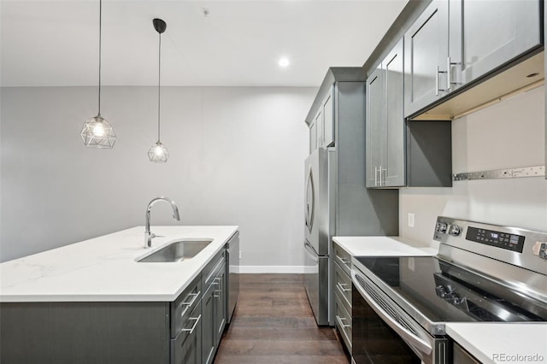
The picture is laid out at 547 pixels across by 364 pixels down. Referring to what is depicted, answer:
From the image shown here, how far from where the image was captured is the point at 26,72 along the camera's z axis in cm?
355

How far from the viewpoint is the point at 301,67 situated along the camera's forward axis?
3.32 metres

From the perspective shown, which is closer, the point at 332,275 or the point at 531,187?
the point at 531,187

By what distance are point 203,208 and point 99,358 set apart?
295 cm

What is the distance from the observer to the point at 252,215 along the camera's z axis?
3.94 m

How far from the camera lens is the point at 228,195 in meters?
3.94

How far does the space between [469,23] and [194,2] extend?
214 cm

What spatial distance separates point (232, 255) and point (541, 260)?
211 centimetres

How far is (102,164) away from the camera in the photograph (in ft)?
13.1

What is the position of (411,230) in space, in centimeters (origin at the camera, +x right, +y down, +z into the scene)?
(118, 41, 214)

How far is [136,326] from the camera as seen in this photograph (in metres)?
1.05

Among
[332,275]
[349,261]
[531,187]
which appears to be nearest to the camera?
[531,187]

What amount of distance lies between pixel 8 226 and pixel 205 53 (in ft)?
13.6

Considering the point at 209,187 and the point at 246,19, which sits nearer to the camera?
the point at 246,19

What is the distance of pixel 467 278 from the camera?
122 centimetres

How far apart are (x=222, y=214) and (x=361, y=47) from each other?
2955 millimetres

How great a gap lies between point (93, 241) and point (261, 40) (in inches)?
101

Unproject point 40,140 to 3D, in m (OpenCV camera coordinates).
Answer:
(-3.72, -0.66, 3.99)

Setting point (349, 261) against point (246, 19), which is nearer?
point (349, 261)

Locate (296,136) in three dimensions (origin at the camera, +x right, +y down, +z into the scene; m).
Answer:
(0.36, -0.72, 3.94)

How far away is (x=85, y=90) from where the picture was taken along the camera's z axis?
3.99 meters

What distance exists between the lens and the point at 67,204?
3.97m

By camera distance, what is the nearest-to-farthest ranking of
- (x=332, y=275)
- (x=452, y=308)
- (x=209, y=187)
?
(x=452, y=308)
(x=332, y=275)
(x=209, y=187)
